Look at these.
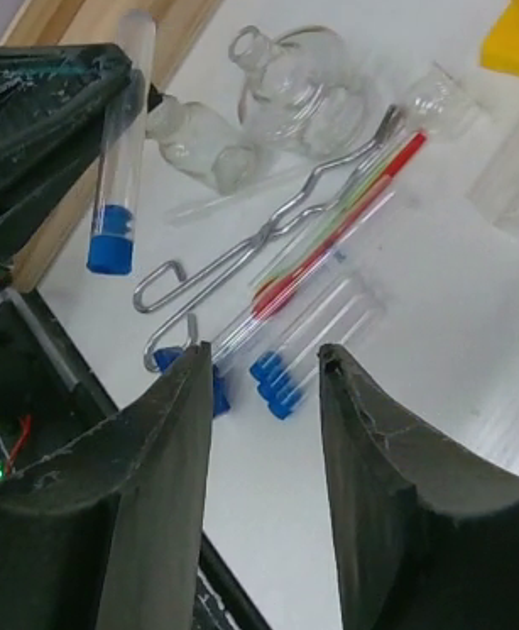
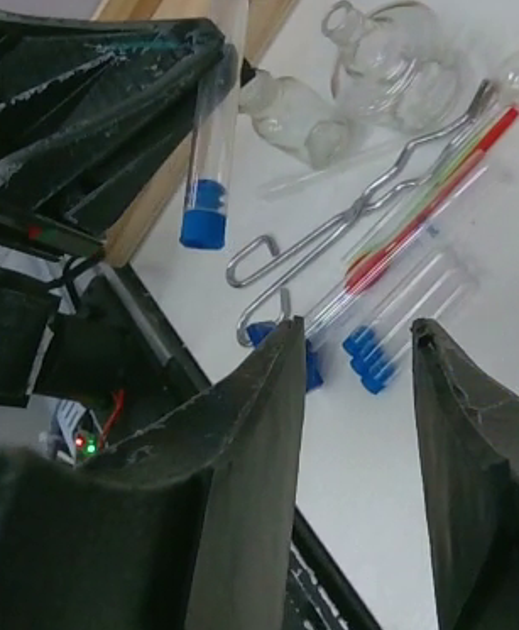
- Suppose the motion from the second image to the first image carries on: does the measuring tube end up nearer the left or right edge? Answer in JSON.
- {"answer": "left"}
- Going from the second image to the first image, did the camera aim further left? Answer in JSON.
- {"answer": "no"}
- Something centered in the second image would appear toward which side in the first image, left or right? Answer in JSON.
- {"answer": "left"}
